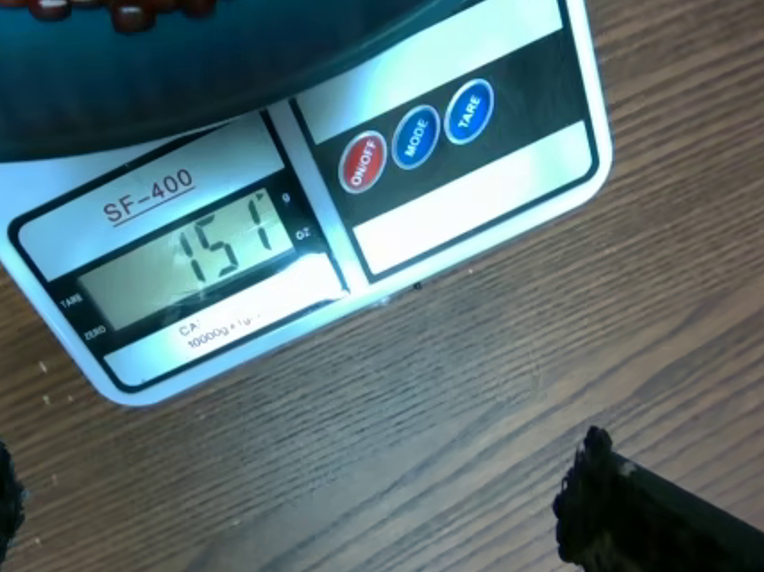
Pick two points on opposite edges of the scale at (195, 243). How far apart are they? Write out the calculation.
Real span ≈ 15.1 cm
Edges: (26, 293), (598, 81)
Span in the image = sqrt((598 - 26)^2 + (293 - 81)^2) = 610 px
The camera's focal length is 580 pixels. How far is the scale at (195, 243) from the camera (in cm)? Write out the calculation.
Distance from the camera = focal length * real span / span in the image = 580 * 15.1 / 610 = 14.4 cm
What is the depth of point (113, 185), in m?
0.135
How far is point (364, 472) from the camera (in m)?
0.191
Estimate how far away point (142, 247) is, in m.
0.143
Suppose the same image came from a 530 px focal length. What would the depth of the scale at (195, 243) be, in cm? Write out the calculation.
Distance from the camera = focal length * real span / span in the image = 530 * 15.1 / 610 = 13.1 cm
